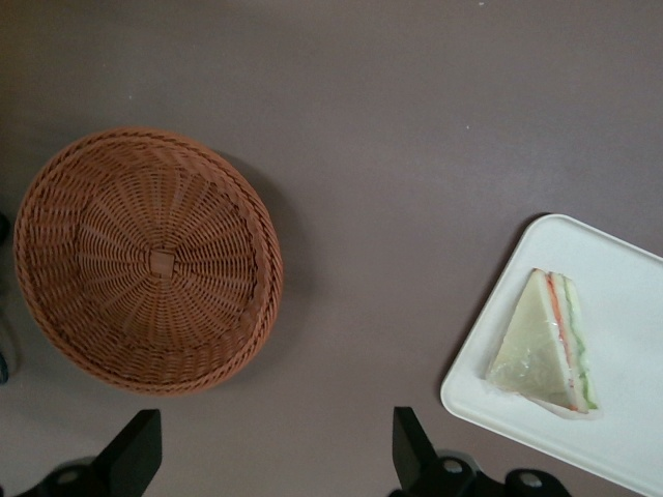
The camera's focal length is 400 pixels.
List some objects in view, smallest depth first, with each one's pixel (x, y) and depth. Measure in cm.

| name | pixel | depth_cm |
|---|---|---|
| wrapped sandwich | [542, 355] | 41.1 |
| white tray | [620, 284] | 44.9 |
| brown wicker basket | [143, 256] | 46.1 |

